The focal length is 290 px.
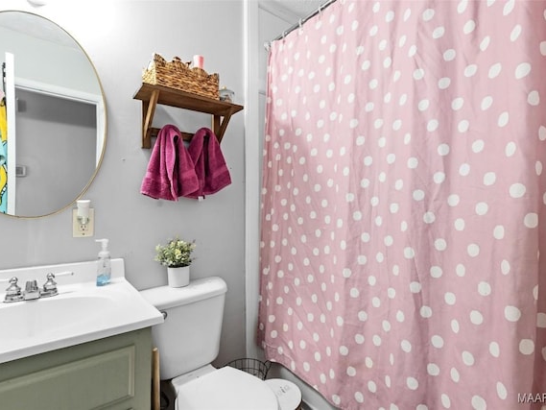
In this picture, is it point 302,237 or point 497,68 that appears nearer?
point 497,68

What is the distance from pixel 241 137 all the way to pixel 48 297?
3.58 ft

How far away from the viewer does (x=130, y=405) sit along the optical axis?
82cm

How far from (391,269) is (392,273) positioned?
0.05ft

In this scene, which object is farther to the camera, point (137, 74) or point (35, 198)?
point (137, 74)

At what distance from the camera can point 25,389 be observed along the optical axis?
2.25ft

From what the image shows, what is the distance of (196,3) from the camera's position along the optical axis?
1.46 m

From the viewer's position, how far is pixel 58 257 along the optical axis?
1.13m

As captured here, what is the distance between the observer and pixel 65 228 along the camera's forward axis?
45.3 inches

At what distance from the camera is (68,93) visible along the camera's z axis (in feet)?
3.77

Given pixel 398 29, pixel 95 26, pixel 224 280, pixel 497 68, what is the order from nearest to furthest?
pixel 497 68 → pixel 398 29 → pixel 95 26 → pixel 224 280

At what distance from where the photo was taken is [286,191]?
1.49 meters

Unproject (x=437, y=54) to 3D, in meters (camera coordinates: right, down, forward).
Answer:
(0.50, -0.46, 0.90)

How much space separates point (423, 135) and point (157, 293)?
46.8 inches

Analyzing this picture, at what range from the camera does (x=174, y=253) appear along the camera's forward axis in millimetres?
1303

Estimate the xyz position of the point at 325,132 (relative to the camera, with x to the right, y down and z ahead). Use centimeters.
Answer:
(23, -32, 129)

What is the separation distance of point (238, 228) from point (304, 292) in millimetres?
503

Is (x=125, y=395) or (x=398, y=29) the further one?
(x=398, y=29)

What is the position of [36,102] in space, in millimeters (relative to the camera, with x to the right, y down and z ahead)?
(-880, -383, 1091)

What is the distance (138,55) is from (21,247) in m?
0.91

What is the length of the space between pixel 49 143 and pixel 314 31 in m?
1.21

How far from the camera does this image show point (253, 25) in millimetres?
1628

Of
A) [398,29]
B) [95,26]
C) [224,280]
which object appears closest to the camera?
[398,29]
